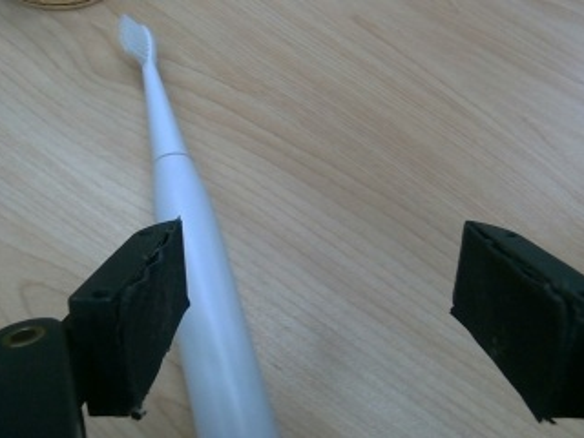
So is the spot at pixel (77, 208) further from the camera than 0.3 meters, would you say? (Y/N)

N

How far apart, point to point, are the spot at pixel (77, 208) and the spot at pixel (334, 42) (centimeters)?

16 centimeters

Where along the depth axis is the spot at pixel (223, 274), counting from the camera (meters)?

0.14 meters

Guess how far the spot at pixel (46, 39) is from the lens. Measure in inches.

8 inches

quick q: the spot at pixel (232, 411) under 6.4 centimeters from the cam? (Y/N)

N

